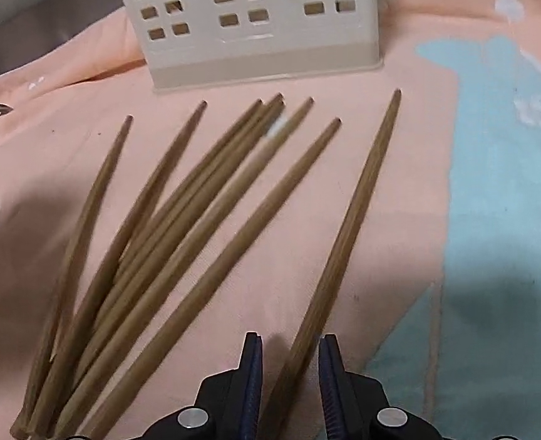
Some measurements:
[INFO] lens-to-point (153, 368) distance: 13 cm
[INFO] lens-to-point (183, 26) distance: 26 cm
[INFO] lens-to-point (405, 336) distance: 13 cm
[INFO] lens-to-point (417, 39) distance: 31 cm
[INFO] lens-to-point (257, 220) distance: 18 cm
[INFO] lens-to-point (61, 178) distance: 25 cm
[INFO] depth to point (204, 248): 17 cm
